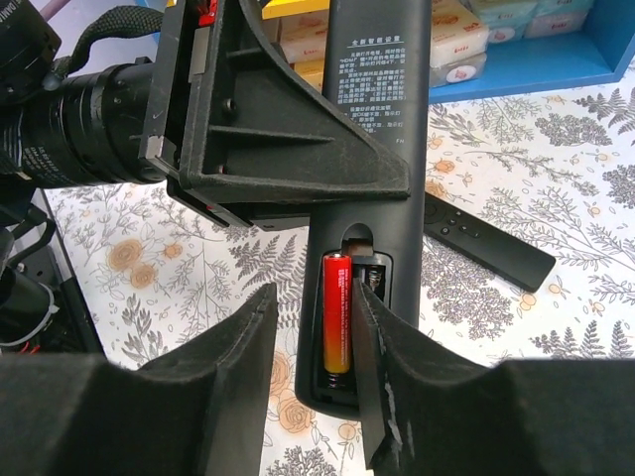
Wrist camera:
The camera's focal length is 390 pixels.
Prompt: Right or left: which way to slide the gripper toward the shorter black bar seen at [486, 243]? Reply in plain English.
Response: Hmm, right.

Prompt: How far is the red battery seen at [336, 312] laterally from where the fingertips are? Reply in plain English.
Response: Maybe 0.8 cm to the right.

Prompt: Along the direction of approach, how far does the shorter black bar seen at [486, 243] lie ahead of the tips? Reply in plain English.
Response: Approximately 14.1 cm.

